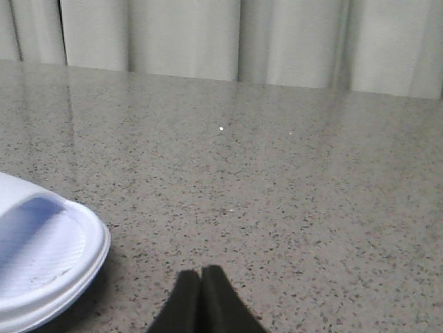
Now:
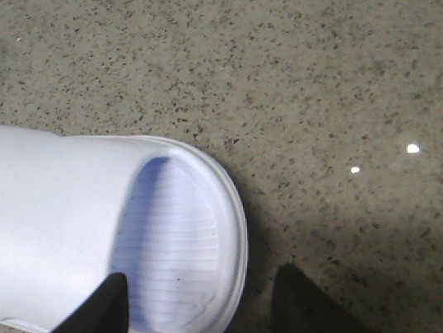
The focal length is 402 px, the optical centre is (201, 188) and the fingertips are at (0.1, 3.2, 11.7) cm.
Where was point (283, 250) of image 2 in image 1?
[129, 291]
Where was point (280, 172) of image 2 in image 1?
[143, 248]
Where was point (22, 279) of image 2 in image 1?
out of view
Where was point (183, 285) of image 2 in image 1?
[36, 280]
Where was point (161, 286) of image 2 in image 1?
[18, 280]
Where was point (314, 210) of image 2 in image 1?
[160, 271]
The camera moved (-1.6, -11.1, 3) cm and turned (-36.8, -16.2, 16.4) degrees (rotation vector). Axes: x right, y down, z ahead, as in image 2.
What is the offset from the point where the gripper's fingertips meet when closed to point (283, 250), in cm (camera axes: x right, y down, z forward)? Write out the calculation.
Same point in image 1: (129, 291)
Lens distortion: small
Without the rotation = (129, 291) rotated by (36.8, 16.2, -16.4) degrees = (239, 24)
Parallax in y = 24 − 250 = -226 px
Pixels from centre = 24 − 188 = -164 px
Depth = (focal length × move down − pixels from centre × move ahead) / parallax = (402 × (-11.1) − (-164) × 3) / (-226) = (-4462.2 − (-492)) / (-226) = -3970.2 / (-226) = 17.6 cm
Right of the camera = (x − centre x) × depth / focal length = (283 − 201) × 17.6 / 402 = 3.6 cm
Down from the camera = (y − centre y) × depth / focal length = (250 − 188) × 17.6 / 402 = 2.7 cm
From the fingertips = (right, down, depth) − fingertips = (3.6, 2.7, 17.6) − (0.1, 3.2, 11.7) = (3.5, -0.5, 5.9) cm
Between the fingers? no
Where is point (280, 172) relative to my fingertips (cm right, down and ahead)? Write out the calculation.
Same point in image 1: (143, 248)
Lens distortion: small
Without the rotation = (143, 248) rotated by (36.8, 16.2, -16.4) degrees = (240, -28)
Parallax in y = -28 − 172 = -200 px
Pixels from centre = -28 − 188 = -216 px
Depth = (focal length × move down − pixels from centre × move ahead) / parallax = (402 × (-11.1) − (-216) × 3) / (-200) = (-4462.2 − (-648)) / (-200) = -3814.2 / (-200) = 19.1 cm
Right of the camera = (x − centre x) × depth / focal length = (280 − 201) × 19.1 / 402 = 3.8 cm
Down from the camera = (y − centre y) × depth / focal length = (172 − 188) × 19.1 / 402 = -0.8 cm
From the fingertips = (right, down, depth) − fingertips = (3.8, -0.8, 19.1) − (0.1, 3.2, 11.7) = (3.7, -4.0, 7.4) cm
Between the fingers? no
